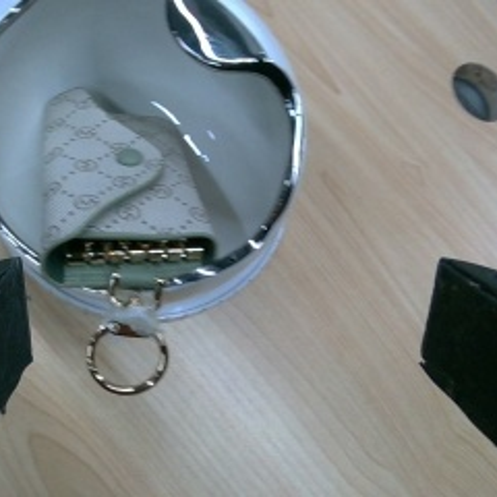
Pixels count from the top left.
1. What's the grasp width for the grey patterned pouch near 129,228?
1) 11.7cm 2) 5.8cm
2) 5.8cm
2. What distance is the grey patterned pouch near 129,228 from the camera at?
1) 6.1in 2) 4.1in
1) 6.1in
